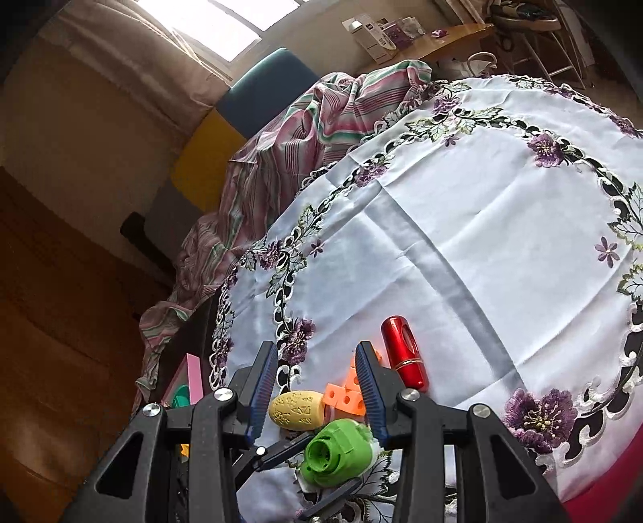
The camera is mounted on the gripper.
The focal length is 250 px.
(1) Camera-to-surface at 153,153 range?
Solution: 97.3 cm
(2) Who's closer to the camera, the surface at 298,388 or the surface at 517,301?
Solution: the surface at 517,301
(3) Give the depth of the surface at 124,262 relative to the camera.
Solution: 141.5 cm
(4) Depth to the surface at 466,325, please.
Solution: 17.5 cm
